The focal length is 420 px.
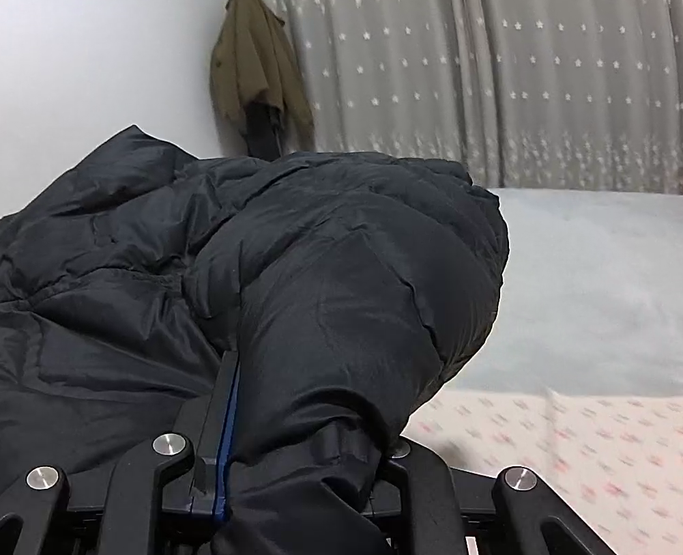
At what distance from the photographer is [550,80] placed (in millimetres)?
1998

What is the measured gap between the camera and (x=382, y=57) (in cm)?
221.0

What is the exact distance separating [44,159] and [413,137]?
194.7 cm

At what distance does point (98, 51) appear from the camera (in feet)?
4.747

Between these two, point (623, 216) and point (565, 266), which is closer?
point (565, 266)

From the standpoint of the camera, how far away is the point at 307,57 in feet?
7.642

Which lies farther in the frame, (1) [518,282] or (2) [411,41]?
(2) [411,41]

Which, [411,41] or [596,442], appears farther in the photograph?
[411,41]

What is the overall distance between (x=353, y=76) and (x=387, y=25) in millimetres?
381

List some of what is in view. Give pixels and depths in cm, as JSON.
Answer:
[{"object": "bed", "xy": [623, 283], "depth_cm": 66.5}]

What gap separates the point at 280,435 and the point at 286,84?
2.415 meters

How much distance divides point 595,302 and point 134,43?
6.872 ft

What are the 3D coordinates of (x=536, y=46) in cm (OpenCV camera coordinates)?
(115.0, -125.8, 193.4)

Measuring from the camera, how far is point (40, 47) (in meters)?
1.170

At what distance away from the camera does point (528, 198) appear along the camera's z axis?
1188mm

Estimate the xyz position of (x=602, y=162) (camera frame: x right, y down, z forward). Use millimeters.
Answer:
(1580, -643, 2097)

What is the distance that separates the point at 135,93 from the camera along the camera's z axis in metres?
1.700

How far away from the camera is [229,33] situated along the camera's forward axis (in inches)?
80.95
